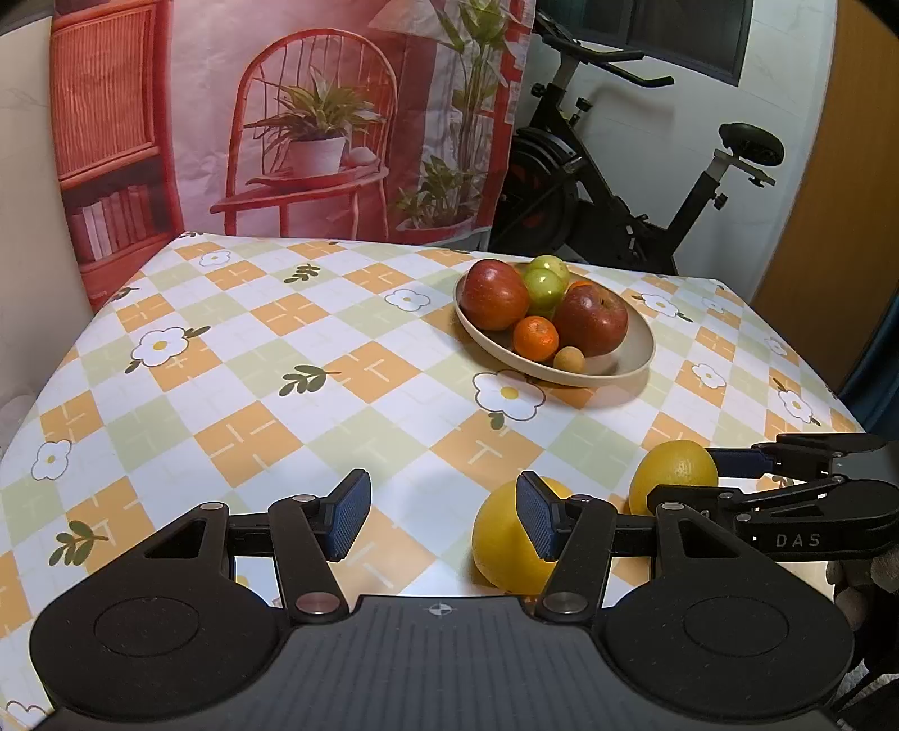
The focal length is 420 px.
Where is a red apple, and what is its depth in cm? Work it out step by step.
Location: (494, 300)
Endpoints: (472, 265), (512, 324)
Size in the image = √((512 - 472)² + (324 - 265)²) = 71 px
Actual size ≈ 5.9 cm
Depth = focal length × actual size / size in the image = 420 × 5.9 / 71 = 34.9 cm
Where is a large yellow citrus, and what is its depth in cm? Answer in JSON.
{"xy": [504, 554], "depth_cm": 17.3}
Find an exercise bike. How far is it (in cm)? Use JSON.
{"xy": [541, 211], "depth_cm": 134.2}
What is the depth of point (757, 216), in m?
1.058
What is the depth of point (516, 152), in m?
1.281
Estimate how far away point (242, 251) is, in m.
0.453
